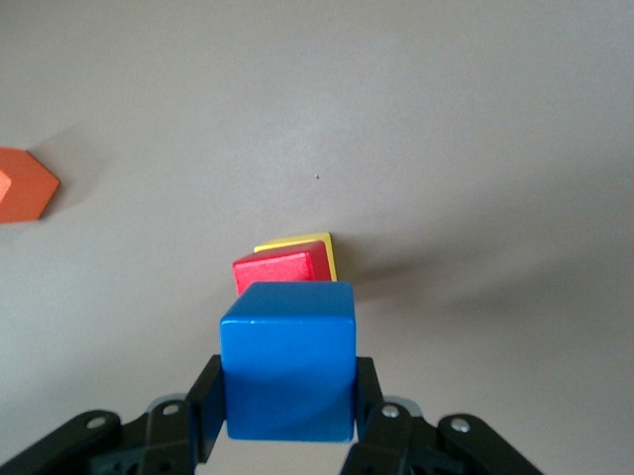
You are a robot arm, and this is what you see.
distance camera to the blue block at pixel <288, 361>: 135 mm.
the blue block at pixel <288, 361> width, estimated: 48 mm.
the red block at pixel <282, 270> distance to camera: 215 mm.
